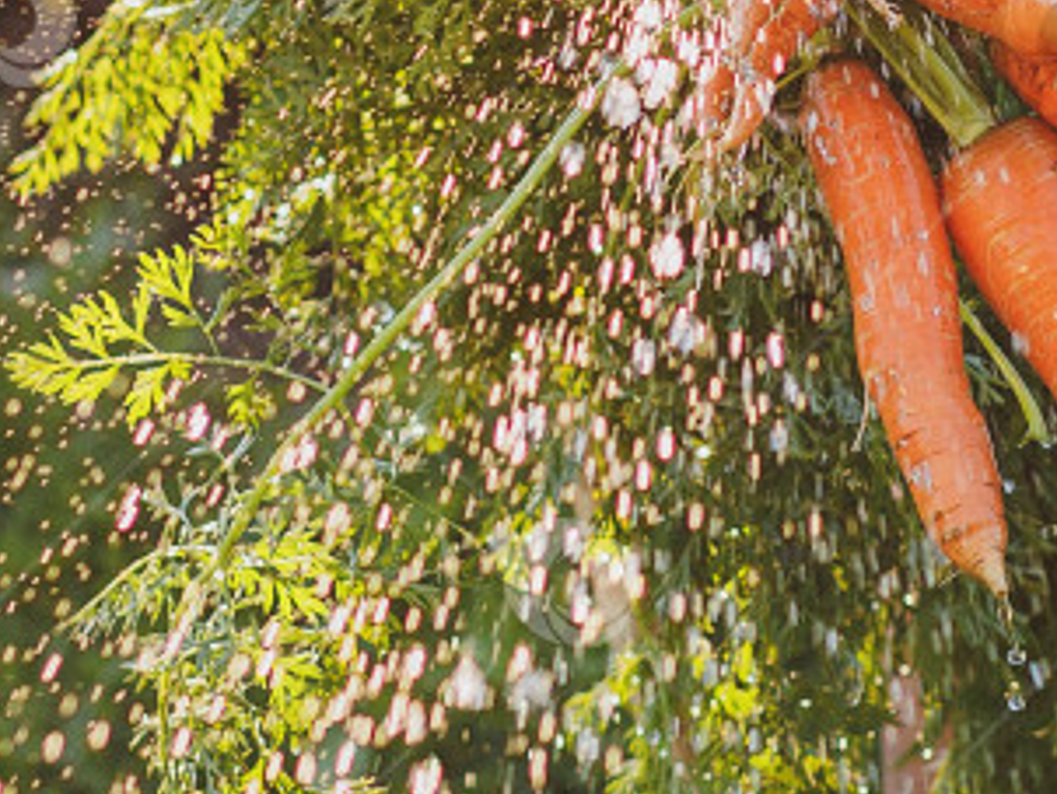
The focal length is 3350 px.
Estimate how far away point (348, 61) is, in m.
1.095
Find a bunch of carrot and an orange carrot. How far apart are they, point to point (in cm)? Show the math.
Bunch of carrot: at (992, 166), depth ≈ 98.0 cm
Orange carrot: at (908, 313), depth ≈ 97.0 cm
Gap in the image plane ≈ 5.0 cm
Depth gap = 98.0 - 97.0 = 1.0 cm
Distance = sqrt(gap in the image plane^2 + depth gap^2) = sqrt(5.0^2 + 1.0^2) = 5.1 cm
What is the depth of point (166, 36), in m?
1.129
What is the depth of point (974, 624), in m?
1.055
